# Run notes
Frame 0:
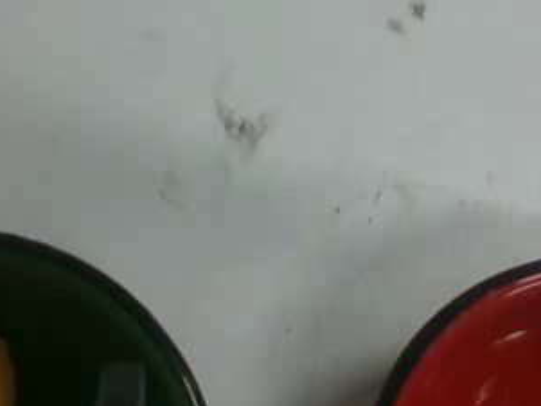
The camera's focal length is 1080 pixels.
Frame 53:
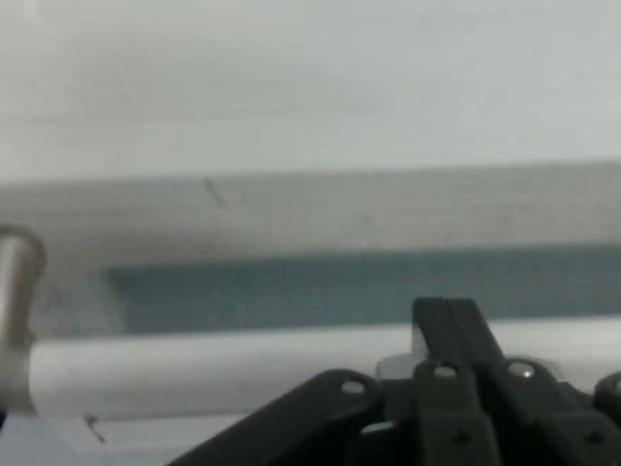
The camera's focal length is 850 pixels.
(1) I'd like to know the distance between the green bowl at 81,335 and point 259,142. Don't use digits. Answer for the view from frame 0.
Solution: Eleven centimetres.
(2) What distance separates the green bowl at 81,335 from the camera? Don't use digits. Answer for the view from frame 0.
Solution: Thirty-two centimetres.
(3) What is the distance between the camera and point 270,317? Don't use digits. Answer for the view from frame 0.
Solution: Thirty-eight centimetres.
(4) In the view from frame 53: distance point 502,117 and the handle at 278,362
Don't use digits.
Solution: Nine centimetres.
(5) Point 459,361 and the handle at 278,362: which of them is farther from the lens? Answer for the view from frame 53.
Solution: The handle at 278,362.
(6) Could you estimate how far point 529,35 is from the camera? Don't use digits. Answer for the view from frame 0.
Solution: Forty-three centimetres.
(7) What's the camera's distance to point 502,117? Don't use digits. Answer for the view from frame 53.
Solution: Twenty-four centimetres.
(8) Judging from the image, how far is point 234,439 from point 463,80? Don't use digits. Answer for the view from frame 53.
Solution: Sixteen centimetres.
